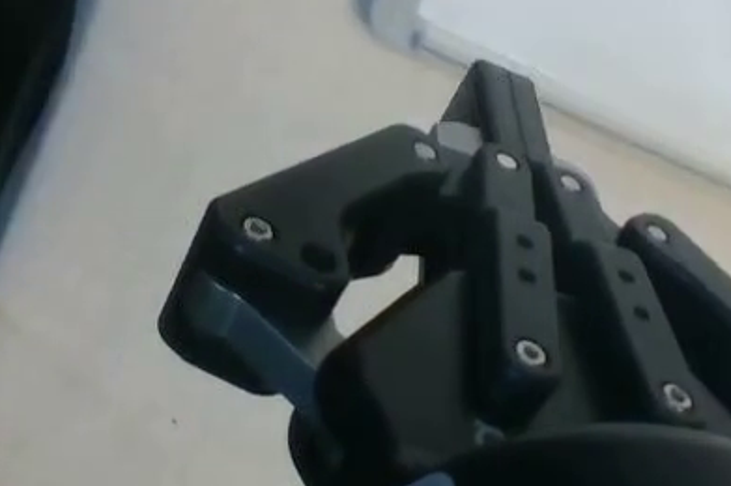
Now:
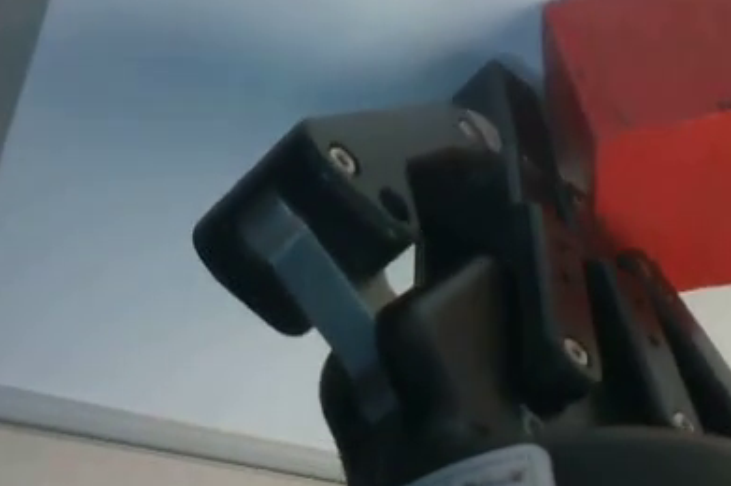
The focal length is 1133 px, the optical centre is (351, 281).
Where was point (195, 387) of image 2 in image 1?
[594, 60]
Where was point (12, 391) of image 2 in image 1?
[462, 43]
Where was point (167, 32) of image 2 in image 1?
out of view
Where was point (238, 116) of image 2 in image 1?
out of view
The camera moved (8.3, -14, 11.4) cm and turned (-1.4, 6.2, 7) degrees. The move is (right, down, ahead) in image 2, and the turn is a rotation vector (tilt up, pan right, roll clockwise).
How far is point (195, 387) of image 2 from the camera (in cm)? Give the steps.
Same point in image 1: (594, 60)
Lens distortion: small
Without the rotation = (594, 60) rotated by (1.4, -6.2, -7) degrees = (440, 15)
Shift in y = 15 − 387 = -372 px
Pixels from centre = 15 − 281 = -266 px
Depth = (focal length × move down − pixels from centre × move ahead) / shift = (1133 × (-14) − (-266) × 11.4) / (-372) = (-15862 − (-3032.4)) / (-372) = -12829.6 / (-372) = 34.5 cm
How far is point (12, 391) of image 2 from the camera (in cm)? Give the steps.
Same point in image 1: (462, 43)
Lens distortion: small
Without the rotation = (462, 43) rotated by (1.4, -6.2, -7) degrees = (308, 11)
Shift in y = 11 − 391 = -380 px
Pixels from centre = 11 − 281 = -270 px
Depth = (focal length × move down − pixels from centre × move ahead) / shift = (1133 × (-14) − (-270) × 11.4) / (-380) = (-15862 − (-3078)) / (-380) = -12784 / (-380) = 33.6 cm
